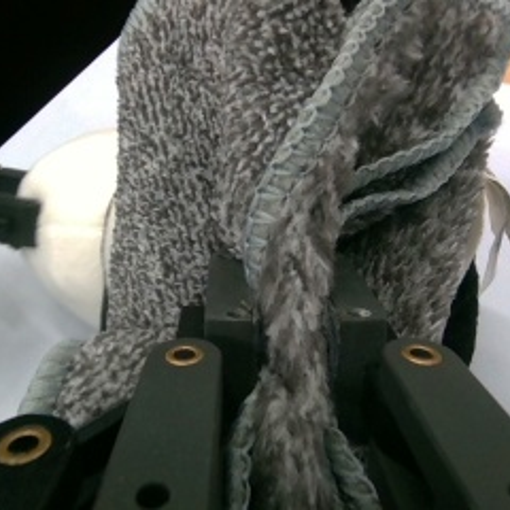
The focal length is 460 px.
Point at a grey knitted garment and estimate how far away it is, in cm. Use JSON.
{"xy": [311, 115], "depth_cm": 8.3}
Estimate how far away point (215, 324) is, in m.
0.08
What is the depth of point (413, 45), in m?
0.09
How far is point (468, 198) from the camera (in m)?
0.10
